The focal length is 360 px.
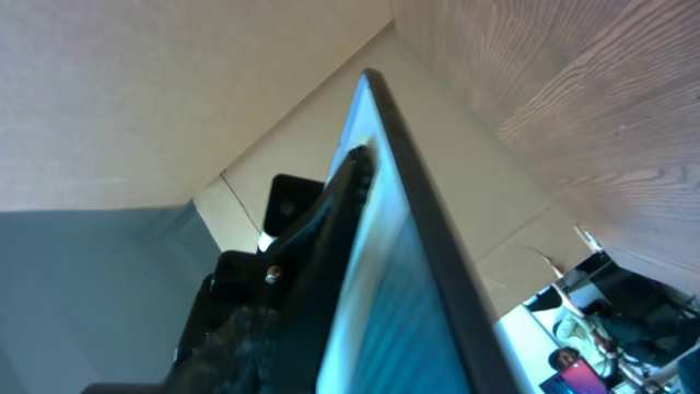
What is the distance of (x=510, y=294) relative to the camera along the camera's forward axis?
918 mm

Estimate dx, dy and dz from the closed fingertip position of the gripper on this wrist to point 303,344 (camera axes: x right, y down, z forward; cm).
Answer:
(-1.2, 0.7, 0.5)

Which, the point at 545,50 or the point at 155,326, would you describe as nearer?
the point at 545,50

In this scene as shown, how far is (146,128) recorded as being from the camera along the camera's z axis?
2.146 feet

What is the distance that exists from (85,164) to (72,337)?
1638mm

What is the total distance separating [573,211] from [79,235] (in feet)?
8.365

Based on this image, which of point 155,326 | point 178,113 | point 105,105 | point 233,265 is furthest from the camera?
point 155,326

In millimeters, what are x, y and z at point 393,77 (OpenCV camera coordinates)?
(127, -323, 972)

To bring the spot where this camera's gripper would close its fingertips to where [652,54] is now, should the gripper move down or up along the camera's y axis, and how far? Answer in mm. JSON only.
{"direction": "up", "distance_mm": 156}

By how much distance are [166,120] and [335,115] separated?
466mm

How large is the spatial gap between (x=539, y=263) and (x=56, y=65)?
1.029 meters

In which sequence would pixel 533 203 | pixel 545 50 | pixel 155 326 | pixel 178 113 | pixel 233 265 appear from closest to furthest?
1. pixel 233 265
2. pixel 545 50
3. pixel 178 113
4. pixel 533 203
5. pixel 155 326

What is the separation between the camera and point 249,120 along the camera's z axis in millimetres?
873

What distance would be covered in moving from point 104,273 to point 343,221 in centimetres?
256.7

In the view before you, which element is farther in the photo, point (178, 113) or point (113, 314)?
point (113, 314)

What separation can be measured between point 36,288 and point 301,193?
7.233 ft

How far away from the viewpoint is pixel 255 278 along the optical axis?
151 millimetres

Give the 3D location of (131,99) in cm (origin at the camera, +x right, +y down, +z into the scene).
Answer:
(-34.7, -15.5, 56.8)

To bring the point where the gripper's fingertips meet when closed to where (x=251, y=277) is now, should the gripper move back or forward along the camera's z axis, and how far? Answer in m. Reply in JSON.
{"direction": "forward", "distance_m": 0.056}

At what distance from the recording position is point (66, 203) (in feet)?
2.281

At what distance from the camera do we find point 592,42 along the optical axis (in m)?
0.350

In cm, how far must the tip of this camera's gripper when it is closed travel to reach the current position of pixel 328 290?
1.1

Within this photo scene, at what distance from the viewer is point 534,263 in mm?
904

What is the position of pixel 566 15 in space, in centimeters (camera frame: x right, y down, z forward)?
(22.1, -18.1, 35.5)

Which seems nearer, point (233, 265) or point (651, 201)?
point (233, 265)

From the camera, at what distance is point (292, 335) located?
0.099m

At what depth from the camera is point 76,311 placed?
6.091 feet
